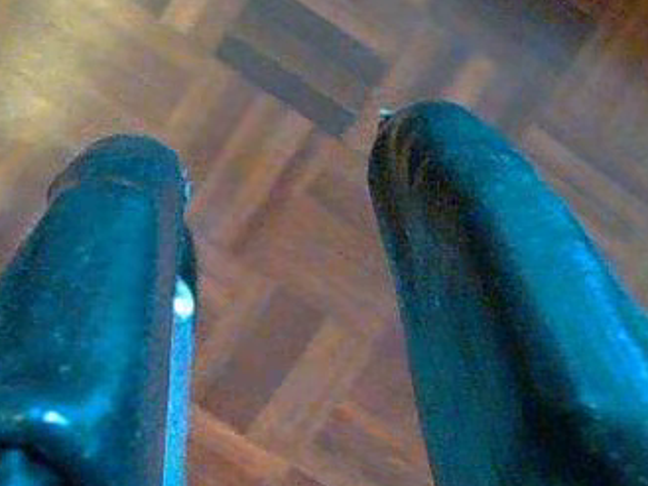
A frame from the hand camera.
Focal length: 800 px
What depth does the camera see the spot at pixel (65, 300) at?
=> About 0.060 meters
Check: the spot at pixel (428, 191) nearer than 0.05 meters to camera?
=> No
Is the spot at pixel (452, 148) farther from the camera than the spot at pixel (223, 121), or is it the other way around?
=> The spot at pixel (223, 121)
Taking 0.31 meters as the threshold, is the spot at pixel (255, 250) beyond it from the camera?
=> Yes
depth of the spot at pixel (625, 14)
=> About 0.699 meters
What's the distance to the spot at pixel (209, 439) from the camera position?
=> About 0.699 meters
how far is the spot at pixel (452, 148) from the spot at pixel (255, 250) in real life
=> About 0.609 meters
